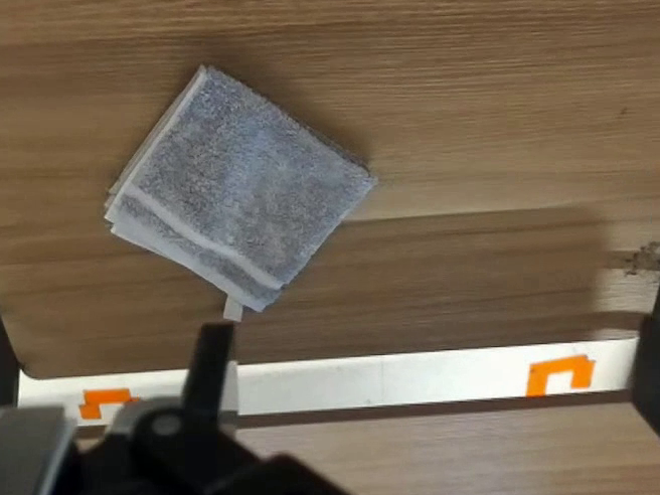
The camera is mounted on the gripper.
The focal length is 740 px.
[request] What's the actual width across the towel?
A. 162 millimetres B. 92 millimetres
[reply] A.
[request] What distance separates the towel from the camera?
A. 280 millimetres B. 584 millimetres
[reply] B.
